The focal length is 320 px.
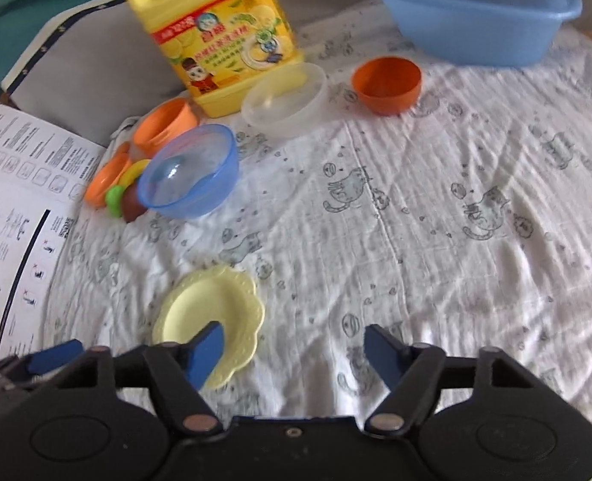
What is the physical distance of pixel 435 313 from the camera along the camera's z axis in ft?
0.575

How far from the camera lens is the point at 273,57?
320 mm

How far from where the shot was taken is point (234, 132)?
35.5 centimetres

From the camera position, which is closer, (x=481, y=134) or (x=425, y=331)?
(x=425, y=331)

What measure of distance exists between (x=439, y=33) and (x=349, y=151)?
169mm

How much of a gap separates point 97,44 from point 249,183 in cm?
45.0

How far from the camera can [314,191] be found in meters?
0.261

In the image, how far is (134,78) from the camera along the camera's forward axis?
1.566 ft

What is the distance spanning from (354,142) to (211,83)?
0.650 ft

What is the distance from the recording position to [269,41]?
11.97 inches

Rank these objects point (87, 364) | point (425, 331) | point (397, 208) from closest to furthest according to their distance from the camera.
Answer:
point (87, 364)
point (425, 331)
point (397, 208)

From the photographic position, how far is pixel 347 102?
0.304m

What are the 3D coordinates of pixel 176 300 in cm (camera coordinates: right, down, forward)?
(-9.7, 4.8, 24.4)

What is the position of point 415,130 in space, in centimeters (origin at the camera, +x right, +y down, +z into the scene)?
(10.5, -9.7, 25.6)

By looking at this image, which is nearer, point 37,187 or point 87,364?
point 87,364

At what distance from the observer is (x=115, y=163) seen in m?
0.432

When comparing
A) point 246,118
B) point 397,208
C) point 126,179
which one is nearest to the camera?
point 397,208

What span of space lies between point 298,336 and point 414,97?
22.1cm

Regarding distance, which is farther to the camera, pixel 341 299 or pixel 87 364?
pixel 341 299

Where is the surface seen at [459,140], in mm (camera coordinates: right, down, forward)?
(137, -85, 234)

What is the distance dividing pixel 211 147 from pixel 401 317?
233mm

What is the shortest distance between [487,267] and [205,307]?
20.4cm

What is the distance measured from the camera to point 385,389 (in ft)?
0.532
